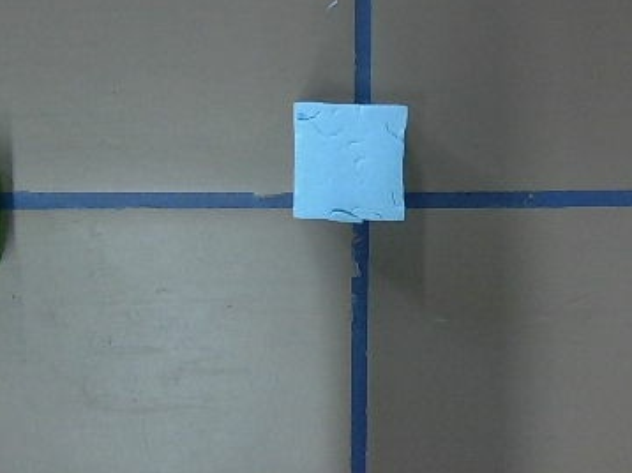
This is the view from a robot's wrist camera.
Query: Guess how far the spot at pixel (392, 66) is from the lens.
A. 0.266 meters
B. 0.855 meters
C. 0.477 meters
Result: C. 0.477 meters
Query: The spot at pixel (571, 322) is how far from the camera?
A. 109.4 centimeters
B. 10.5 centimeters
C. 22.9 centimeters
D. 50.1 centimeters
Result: D. 50.1 centimeters
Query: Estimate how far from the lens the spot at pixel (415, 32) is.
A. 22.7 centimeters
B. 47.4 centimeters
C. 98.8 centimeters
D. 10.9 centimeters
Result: B. 47.4 centimeters
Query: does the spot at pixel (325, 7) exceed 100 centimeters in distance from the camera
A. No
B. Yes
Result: A. No
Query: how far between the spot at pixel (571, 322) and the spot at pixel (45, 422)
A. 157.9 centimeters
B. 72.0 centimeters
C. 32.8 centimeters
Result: C. 32.8 centimeters
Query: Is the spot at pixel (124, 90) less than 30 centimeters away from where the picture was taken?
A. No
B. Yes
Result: A. No
